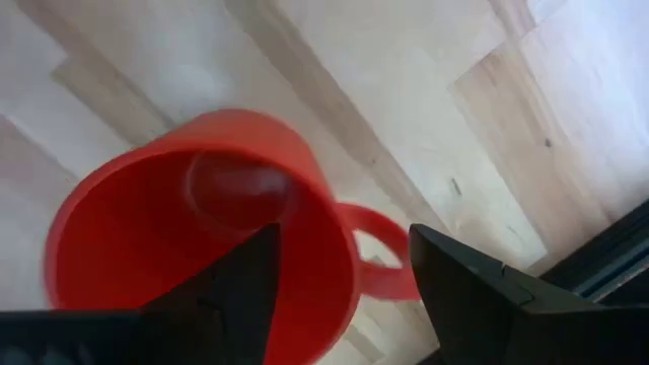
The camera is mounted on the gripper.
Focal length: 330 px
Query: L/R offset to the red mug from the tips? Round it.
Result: 9 cm left
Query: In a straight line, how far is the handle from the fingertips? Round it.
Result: 7 cm
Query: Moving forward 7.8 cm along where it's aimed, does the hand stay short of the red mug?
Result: No
